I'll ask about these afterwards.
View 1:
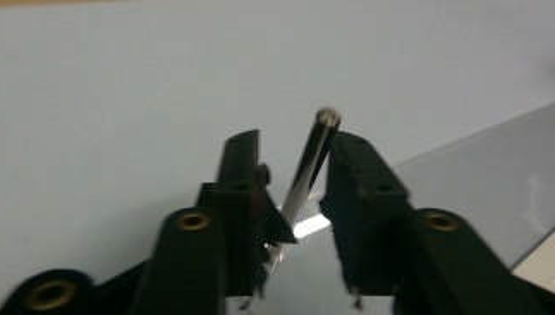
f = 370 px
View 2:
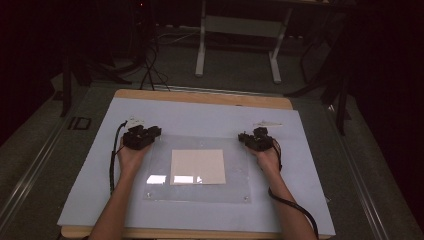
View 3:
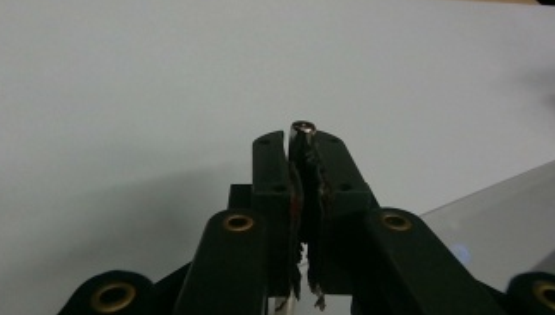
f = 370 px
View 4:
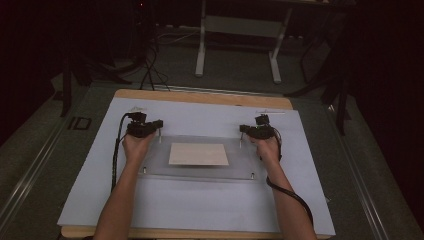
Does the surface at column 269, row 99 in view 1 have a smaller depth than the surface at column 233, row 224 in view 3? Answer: No
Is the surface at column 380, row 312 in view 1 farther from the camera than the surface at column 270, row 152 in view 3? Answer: Yes
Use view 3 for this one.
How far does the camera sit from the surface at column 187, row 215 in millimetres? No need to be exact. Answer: About 136 mm
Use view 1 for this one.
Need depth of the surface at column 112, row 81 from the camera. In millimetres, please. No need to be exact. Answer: About 183 mm
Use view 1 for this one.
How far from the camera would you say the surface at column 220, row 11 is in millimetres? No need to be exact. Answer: About 252 mm
